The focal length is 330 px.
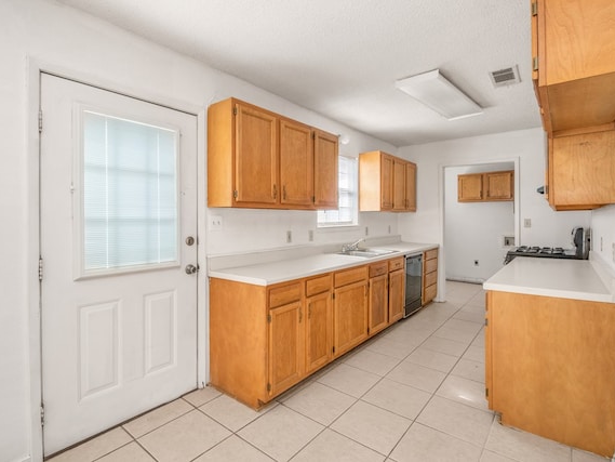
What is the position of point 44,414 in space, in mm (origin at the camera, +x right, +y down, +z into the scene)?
(-1422, 994, 1805)

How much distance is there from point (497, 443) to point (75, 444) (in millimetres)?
2436

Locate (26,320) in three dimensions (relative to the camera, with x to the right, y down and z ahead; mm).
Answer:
(-1462, 466, 1735)

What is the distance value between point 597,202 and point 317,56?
206 centimetres

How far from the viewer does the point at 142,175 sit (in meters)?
2.21

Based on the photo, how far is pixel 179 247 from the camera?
241cm

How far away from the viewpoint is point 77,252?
1905mm

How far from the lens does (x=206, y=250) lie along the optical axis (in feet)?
8.48

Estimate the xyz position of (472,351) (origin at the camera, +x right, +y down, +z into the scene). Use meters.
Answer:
(1.61, 1.17, 3.26)

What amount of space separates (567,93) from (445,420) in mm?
1961

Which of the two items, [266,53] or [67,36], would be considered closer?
[67,36]

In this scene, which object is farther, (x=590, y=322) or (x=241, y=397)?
(x=241, y=397)

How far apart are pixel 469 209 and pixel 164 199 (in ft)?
19.9

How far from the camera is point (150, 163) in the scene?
2.26m

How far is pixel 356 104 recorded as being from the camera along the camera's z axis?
3499 millimetres

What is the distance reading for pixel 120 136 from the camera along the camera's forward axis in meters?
2.10

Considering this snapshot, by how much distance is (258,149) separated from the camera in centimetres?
257

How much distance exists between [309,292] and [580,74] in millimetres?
1981

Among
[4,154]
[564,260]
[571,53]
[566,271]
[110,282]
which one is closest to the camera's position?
[571,53]

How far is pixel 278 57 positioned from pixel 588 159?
84.5 inches

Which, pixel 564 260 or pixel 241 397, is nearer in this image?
pixel 241 397

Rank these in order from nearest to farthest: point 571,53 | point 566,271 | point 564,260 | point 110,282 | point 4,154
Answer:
point 571,53 → point 4,154 → point 110,282 → point 566,271 → point 564,260

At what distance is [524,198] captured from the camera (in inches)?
178
